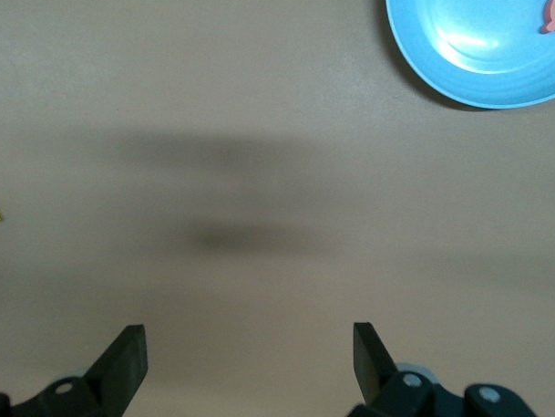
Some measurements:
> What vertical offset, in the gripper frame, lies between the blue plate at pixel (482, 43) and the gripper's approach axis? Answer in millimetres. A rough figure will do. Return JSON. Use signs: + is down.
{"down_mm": -174}
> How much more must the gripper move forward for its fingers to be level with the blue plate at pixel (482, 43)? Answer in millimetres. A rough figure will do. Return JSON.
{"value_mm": 147}
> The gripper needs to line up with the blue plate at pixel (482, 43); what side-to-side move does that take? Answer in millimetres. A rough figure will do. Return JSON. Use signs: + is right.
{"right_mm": 187}
